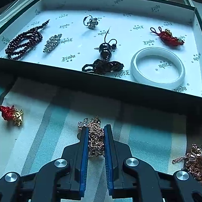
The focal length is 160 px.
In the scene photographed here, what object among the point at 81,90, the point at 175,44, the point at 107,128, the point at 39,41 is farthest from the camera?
the point at 39,41

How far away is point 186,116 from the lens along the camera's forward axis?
15.3 centimetres

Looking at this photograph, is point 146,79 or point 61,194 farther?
point 146,79

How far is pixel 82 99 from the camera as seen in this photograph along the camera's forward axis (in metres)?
0.174

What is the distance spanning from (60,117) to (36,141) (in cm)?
3.6

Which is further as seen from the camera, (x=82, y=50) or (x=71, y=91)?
(x=82, y=50)

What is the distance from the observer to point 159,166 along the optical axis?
13.0 cm

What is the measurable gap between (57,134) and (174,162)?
4.54 inches

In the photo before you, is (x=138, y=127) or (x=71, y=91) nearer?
(x=138, y=127)

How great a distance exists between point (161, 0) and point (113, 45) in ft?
0.463

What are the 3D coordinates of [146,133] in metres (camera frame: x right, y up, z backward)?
(0.043, -0.031, -0.149)

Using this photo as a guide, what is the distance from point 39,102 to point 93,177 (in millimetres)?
103

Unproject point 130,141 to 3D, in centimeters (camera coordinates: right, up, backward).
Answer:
(2.7, -3.7, -14.6)

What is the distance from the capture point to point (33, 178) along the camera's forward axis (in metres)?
0.071

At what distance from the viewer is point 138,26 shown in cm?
24.3

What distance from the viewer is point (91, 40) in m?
0.228

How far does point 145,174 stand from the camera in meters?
0.071

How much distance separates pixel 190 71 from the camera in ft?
0.607

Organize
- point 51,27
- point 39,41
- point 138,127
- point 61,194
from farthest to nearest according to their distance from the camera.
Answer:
point 51,27 > point 39,41 > point 138,127 > point 61,194

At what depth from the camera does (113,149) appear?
0.094 metres

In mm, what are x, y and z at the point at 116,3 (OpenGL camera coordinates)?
(32, 185, -269)

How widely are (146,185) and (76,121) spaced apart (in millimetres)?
109

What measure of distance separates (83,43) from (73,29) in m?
0.046
